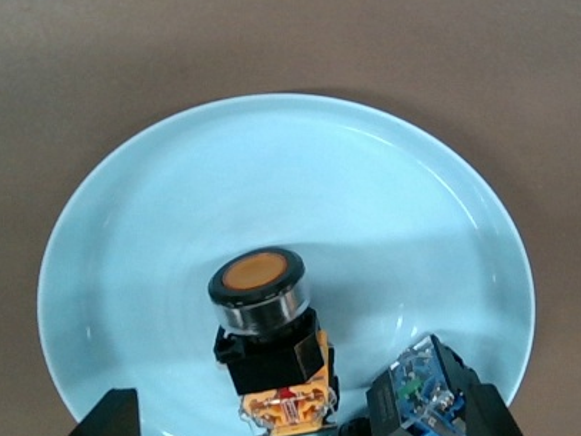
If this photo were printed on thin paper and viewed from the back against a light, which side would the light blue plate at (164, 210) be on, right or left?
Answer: right
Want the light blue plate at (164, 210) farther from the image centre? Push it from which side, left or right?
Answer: right
